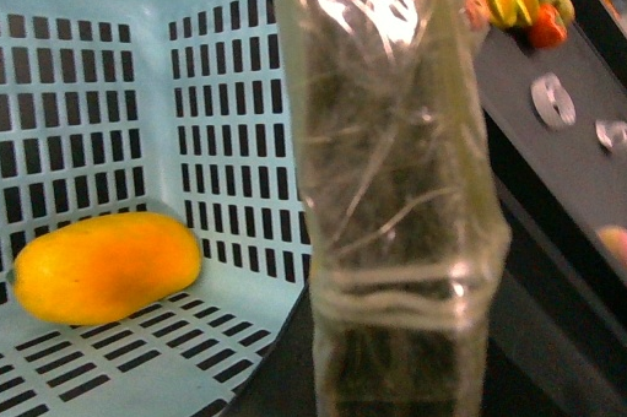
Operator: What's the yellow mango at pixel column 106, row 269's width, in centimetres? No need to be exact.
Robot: The breadth of the yellow mango at pixel column 106, row 269 is about 6 cm.
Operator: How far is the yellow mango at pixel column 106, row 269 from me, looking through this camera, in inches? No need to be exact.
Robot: Seen from the camera, the yellow mango at pixel column 106, row 269 lies at a depth of 11 in.
